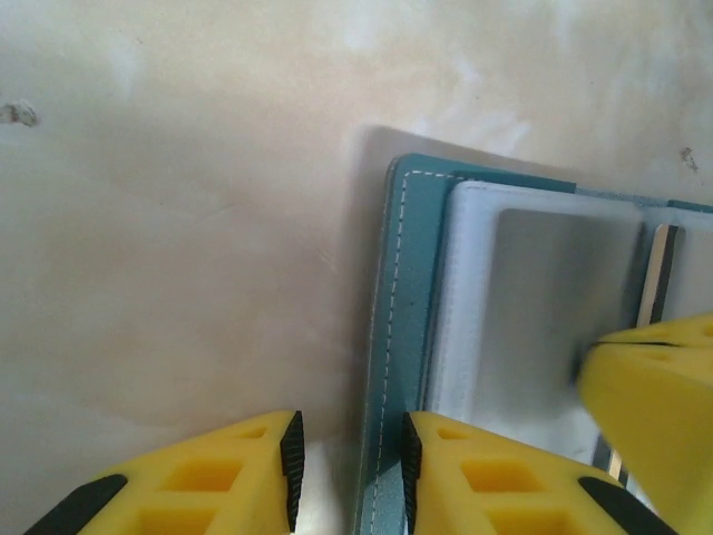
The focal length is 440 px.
[INFO] the whitish card at (535, 301) / the surface at (253, 73) distance: 3.2 in.
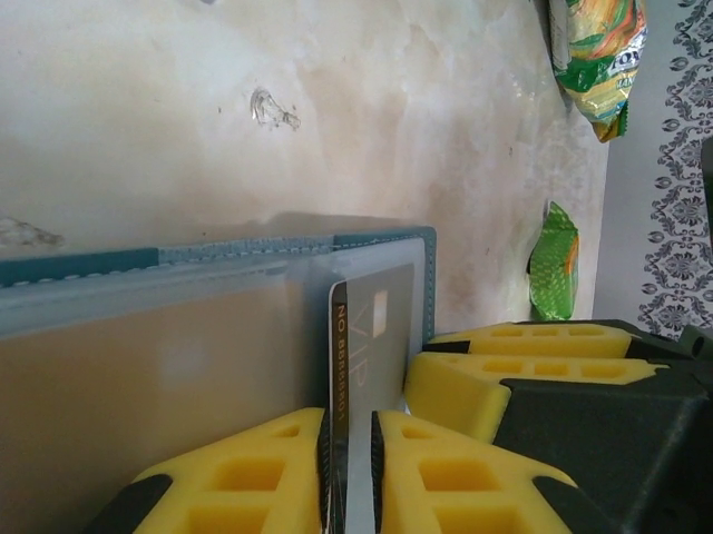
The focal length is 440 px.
[INFO] the small green packet at (553, 261) / the card holder at (223, 247) distance: 8.4 in.
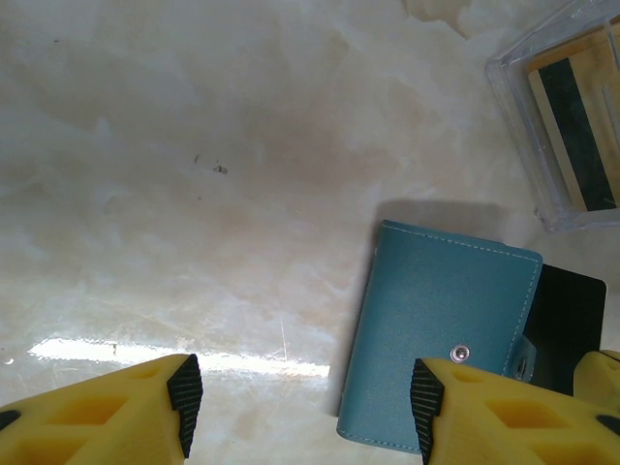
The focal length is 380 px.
[INFO] the card holder at (441, 329) / the black card at (572, 325) distance: 2.7 in.
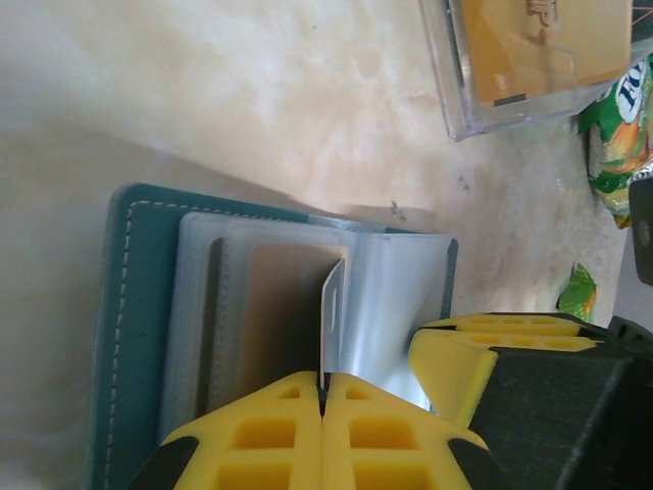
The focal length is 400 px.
[INFO] the surface at (249, 423) / the tan-gold card at (541, 41) distance: 6.8 in.
